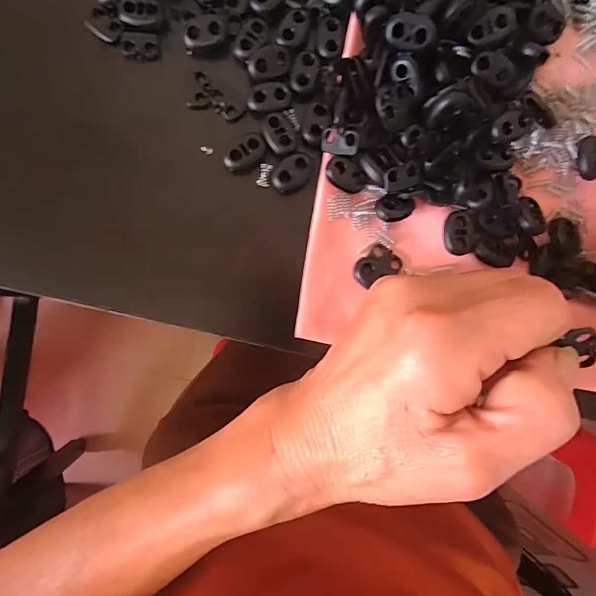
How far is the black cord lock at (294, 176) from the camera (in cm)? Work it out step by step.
Edges: (272, 187), (311, 159)
Real size ≈ 2.3 cm
Size in the image = √((311 − 272)² + (187 − 159)²) = 48 px
Focal length ≈ 400 px
Depth = focal length × real size / size in the image = 400 × 2.3 / 48 = 19.2 cm
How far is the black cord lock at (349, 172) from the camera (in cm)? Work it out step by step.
Edges: (326, 177), (366, 177)
Real size ≈ 2.0 cm
Size in the image = 366 − 326 = 40 px
Depth = focal length × real size / size in the image = 400 × 2.0 / 40 = 20.0 cm
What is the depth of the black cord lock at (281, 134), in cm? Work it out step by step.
Edges: (268, 115), (290, 153)
Real size ≈ 2.2 cm
Size in the image = √((290 − 268)² + (153 − 115)²) = 44 px
Depth = focal length × real size / size in the image = 400 × 2.2 / 44 = 20.0 cm
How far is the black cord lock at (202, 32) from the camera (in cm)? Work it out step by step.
Edges: (184, 32), (226, 32)
Real size ≈ 2.1 cm
Size in the image = 226 − 184 = 42 px
Depth = focal length × real size / size in the image = 400 × 2.1 / 42 = 20.0 cm
